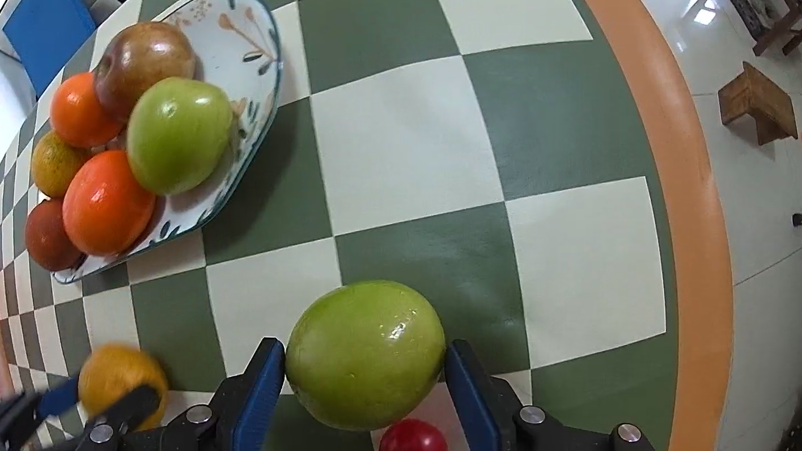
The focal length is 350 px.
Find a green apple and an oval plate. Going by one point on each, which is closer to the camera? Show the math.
Green apple: at (366, 348), depth ≈ 9.7 cm
Oval plate: at (230, 31), depth ≈ 16.5 cm
Depths: 9.7 < 16.5
Closer: green apple
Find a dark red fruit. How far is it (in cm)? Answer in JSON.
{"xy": [414, 447], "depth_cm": 13.1}
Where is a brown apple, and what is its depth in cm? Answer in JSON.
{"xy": [145, 54], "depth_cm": 13.4}
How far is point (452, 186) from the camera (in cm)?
14.7
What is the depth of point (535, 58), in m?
0.134
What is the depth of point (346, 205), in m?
0.161
